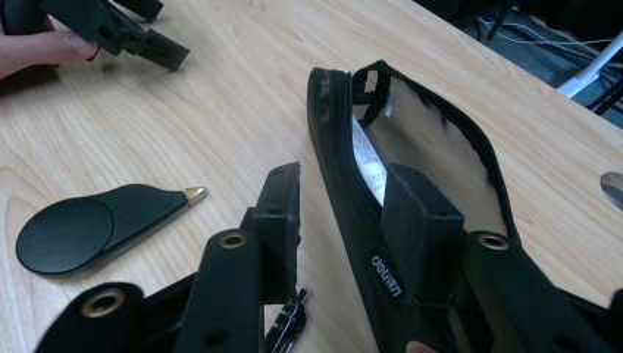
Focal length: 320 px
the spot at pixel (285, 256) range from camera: 7.6 centimeters
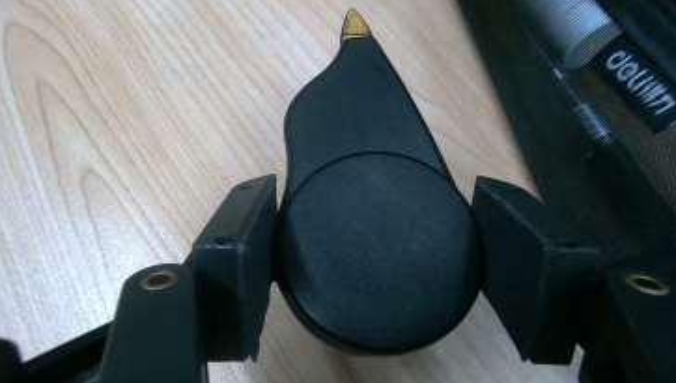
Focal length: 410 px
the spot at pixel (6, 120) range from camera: 15.6 centimeters
